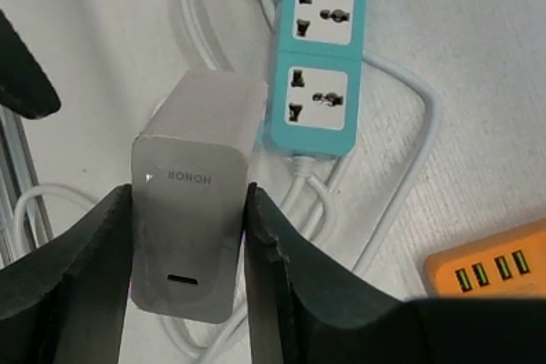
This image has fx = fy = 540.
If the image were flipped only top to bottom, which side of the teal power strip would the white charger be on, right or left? left
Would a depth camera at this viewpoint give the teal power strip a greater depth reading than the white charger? yes
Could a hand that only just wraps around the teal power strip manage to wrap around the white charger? yes
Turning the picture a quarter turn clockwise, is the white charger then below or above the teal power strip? above
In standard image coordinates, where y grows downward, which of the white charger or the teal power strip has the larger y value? the white charger
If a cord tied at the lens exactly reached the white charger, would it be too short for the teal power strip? yes
